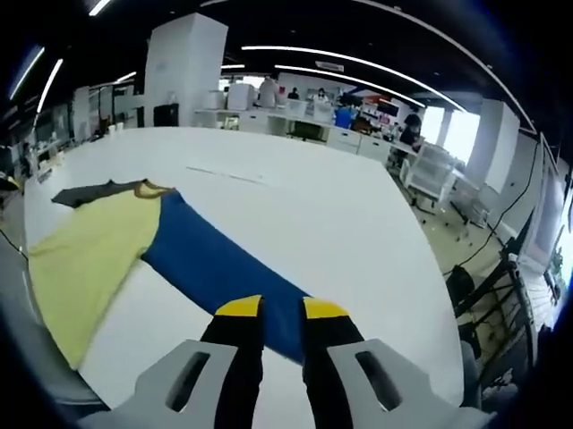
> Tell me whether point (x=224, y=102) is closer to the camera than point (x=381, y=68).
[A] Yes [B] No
A
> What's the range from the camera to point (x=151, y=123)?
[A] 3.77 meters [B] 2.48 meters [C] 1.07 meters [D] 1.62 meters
B
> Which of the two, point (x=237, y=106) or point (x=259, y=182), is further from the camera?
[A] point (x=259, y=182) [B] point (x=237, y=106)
B
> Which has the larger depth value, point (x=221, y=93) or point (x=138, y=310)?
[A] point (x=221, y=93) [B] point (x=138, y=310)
A
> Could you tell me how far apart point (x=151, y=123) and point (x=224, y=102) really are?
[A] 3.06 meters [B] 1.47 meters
B
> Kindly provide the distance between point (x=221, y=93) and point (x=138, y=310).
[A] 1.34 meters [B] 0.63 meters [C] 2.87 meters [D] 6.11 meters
C
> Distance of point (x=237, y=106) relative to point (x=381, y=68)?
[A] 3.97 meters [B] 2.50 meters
A
